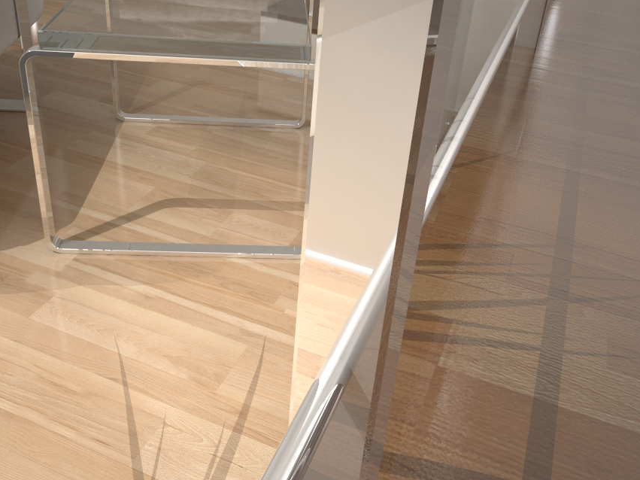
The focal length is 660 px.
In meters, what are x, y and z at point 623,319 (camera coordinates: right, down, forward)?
(0.19, 0.05, 0.43)

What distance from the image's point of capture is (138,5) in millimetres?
1056

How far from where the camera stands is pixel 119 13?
3.33 ft

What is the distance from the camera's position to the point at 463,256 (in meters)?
0.47

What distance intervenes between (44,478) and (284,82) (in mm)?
1281

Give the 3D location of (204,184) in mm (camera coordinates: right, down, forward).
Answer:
(-241, -115, 1370)

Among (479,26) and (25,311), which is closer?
(25,311)

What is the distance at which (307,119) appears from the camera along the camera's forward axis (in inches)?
65.4

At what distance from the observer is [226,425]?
898mm

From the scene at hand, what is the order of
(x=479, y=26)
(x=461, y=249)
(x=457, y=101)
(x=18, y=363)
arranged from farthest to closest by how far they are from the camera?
1. (x=457, y=101)
2. (x=479, y=26)
3. (x=18, y=363)
4. (x=461, y=249)

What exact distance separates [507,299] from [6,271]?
93 centimetres

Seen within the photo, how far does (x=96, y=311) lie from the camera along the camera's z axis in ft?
3.44

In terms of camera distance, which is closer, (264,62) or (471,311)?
(471,311)

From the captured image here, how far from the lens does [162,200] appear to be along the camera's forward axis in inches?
51.7

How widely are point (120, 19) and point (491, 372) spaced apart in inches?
33.2

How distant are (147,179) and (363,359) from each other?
123cm

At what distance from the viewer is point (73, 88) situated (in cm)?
171

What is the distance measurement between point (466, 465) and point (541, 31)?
2.51 feet

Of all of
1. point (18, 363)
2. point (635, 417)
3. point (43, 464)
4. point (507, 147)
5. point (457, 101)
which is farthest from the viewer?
point (457, 101)

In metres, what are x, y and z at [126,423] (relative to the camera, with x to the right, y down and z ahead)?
(-0.25, 0.23, 0.89)

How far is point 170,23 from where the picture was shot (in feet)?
3.25

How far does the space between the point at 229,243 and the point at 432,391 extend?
88cm

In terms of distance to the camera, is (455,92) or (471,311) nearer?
(471,311)
